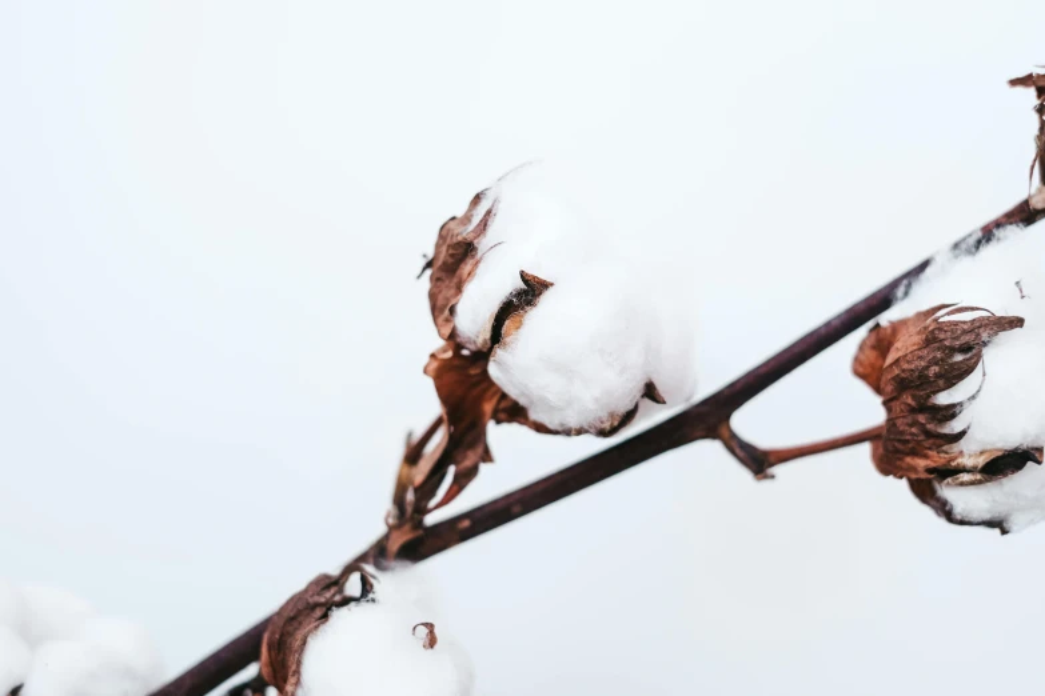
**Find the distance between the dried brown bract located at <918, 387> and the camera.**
It's about 29.9 cm away.

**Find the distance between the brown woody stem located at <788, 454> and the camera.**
It's about 32.0 cm away.

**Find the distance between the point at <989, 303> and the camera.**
It's about 30.0 cm away.

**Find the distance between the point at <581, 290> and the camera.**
It's about 29.9 cm away.

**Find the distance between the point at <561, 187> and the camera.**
It's about 32.1 cm away.

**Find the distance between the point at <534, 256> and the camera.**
It's about 30.5 cm away.

